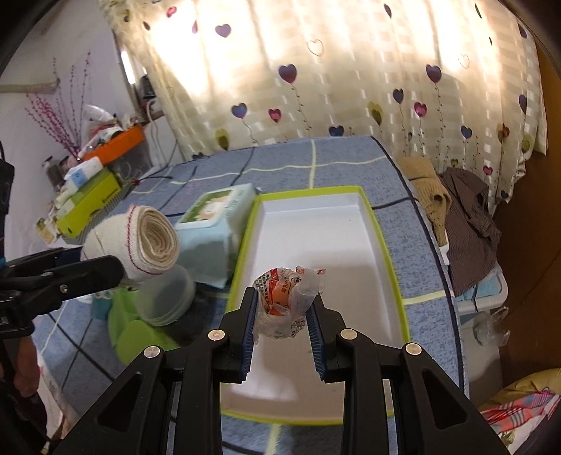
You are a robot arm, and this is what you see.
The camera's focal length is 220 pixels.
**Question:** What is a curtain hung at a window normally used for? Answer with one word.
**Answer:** Shading

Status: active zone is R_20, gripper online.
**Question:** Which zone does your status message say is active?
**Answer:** The active zone is R_20.

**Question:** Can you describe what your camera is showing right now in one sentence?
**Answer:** A black gripper is holding a crumpled wrapper over a table by a curtained window, with various other items around it.

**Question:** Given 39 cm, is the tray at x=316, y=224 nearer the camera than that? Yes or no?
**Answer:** yes

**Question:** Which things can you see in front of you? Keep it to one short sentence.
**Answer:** I can see a table, a curtain, a crumpled wrapper, a white tray with a green rim, and a clear plastic cup.

